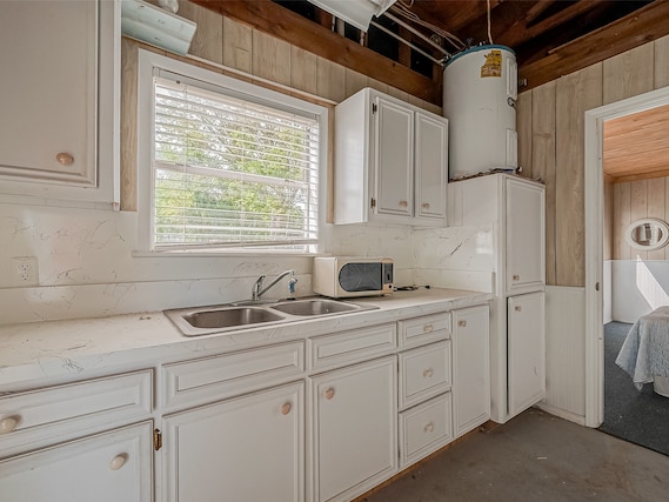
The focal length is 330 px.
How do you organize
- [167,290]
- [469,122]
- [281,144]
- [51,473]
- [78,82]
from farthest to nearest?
[469,122], [281,144], [167,290], [78,82], [51,473]

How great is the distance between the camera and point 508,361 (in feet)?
7.30

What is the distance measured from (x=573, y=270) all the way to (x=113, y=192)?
2.83 m

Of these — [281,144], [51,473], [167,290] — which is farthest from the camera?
[281,144]

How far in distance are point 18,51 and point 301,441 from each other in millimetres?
1676

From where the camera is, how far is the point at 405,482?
1.79 metres

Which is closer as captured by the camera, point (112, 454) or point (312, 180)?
point (112, 454)

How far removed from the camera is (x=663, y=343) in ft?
8.85

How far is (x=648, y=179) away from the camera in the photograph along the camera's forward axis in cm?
551

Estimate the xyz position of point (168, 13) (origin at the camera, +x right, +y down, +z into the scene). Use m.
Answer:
(-0.71, -1.02, 1.43)

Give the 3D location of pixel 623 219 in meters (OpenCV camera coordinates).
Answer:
(4.98, -0.55, 5.78)

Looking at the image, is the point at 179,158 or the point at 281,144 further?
the point at 281,144

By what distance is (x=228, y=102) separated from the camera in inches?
74.0

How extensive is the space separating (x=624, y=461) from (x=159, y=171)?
3057 mm

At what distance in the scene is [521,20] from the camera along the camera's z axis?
2.57 meters

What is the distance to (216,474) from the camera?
1170mm

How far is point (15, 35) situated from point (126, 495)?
1.46 m

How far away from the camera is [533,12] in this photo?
248 centimetres

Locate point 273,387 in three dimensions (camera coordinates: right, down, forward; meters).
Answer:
(-0.24, 0.53, 1.29)

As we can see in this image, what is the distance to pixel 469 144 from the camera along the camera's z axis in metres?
2.47

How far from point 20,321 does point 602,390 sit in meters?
3.36

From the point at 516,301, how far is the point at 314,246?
143cm

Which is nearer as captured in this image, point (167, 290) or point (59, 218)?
point (59, 218)
